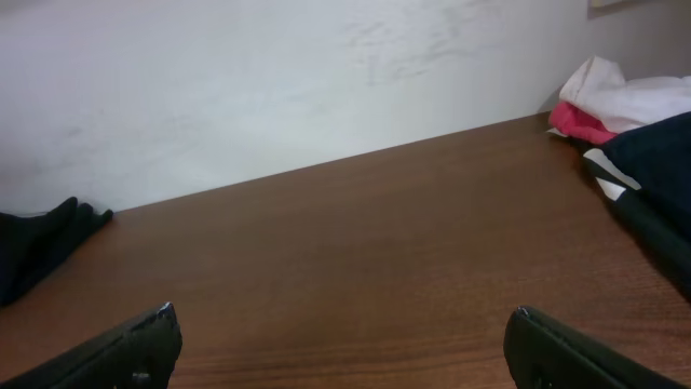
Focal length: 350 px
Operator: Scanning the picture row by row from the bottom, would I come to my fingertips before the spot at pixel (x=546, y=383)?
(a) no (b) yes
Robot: (a)
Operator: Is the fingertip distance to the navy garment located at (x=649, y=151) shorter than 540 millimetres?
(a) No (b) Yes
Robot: (b)
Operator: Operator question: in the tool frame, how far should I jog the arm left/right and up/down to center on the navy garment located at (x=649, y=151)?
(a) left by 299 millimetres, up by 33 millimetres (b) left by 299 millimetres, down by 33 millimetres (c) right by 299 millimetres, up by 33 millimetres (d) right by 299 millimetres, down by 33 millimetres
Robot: (d)
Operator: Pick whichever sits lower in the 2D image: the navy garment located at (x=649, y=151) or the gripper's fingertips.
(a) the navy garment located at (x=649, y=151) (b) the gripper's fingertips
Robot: (b)
